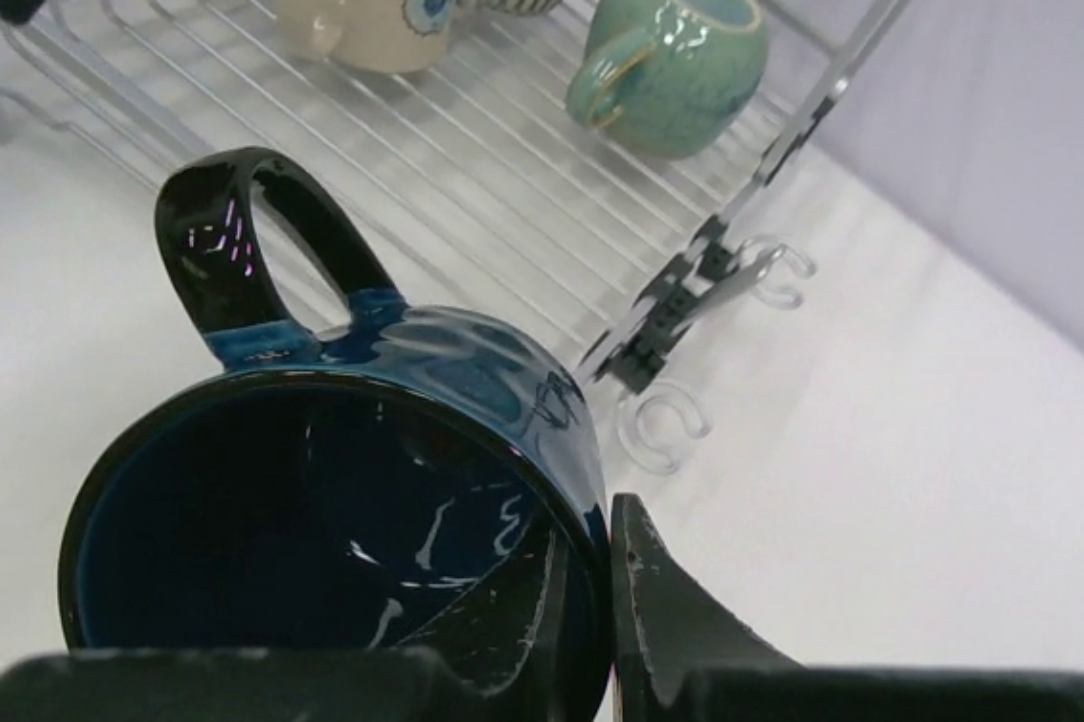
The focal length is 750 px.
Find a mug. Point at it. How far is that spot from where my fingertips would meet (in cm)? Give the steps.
Where the fingertips would meet: at (593, 510), depth ≈ 14.9 cm
Mug: at (678, 39), depth ≈ 40.5 cm
Forward = object depth − fingertip depth = 40.5 − 14.9 = 25.6 cm
Right of the fingertips ≈ 4.0 cm
Down from the fingertips ≈ -22.1 cm
Total distance = √(forward² + right² + down²) = √(25.6² + 4.0² + (-22.1)²) = 34.1 cm
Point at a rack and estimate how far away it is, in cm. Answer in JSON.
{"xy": [491, 205], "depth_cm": 45.7}
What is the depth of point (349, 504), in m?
0.17
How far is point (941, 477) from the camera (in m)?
0.49
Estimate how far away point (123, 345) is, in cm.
32.8
